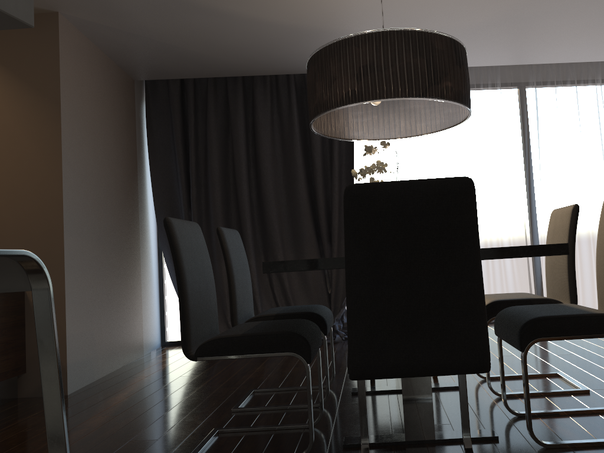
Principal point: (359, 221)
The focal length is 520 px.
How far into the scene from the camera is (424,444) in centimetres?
206

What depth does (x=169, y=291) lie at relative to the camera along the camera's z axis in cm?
518

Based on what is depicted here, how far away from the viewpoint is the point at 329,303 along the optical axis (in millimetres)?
5058

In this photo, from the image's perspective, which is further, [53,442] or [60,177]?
[60,177]

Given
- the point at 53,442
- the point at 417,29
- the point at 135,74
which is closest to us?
the point at 53,442

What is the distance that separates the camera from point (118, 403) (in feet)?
9.80

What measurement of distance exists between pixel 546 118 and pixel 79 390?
489 centimetres

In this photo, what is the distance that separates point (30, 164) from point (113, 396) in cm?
159

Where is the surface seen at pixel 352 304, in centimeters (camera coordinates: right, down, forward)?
(-2, 24, 149)

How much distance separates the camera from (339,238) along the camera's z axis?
16.8ft

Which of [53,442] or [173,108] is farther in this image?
[173,108]

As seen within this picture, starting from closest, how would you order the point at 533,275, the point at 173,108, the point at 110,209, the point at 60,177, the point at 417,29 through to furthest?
the point at 417,29, the point at 60,177, the point at 110,209, the point at 173,108, the point at 533,275

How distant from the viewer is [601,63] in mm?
5557

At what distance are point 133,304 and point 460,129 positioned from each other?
11.7 ft

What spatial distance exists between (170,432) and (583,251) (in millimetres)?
4445

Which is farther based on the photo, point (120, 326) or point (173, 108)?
point (173, 108)

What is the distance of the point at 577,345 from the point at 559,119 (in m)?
2.66

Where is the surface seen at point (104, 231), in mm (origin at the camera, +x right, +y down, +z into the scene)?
(-1938, 77, 3944)

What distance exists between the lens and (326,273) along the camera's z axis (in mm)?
5166

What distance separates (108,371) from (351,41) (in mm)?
3104

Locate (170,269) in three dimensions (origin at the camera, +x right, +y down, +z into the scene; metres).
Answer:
(-1.82, 0.47, 5.01)

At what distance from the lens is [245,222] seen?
4868mm

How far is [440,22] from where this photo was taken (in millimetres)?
3966
